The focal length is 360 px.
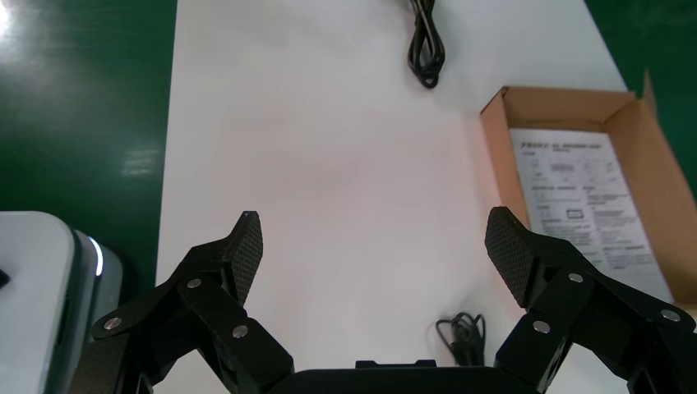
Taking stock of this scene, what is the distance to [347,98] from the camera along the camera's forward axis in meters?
0.423

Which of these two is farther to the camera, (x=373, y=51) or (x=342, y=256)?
(x=373, y=51)

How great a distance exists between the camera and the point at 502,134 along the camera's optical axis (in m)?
0.407

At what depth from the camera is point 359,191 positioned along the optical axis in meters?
0.379

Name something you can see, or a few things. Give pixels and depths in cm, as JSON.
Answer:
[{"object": "box", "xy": [495, 157], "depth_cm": 42.1}]

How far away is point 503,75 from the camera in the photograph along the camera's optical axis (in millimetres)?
488

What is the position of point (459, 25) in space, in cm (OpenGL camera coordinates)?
(15.5, 25.0, -50.7)

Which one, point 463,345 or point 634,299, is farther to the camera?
point 463,345

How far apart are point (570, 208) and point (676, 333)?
0.375 m

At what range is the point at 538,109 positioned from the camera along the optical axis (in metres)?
0.435

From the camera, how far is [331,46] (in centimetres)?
44.7

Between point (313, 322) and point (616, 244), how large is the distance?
349mm

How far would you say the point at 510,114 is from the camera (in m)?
0.441

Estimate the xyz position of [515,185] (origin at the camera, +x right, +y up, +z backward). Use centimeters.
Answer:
(17.6, 1.6, -38.1)

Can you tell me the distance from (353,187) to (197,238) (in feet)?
0.522

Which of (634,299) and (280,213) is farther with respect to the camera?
(280,213)

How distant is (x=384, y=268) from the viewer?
13.84 inches

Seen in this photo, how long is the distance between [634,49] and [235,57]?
2.072 ft
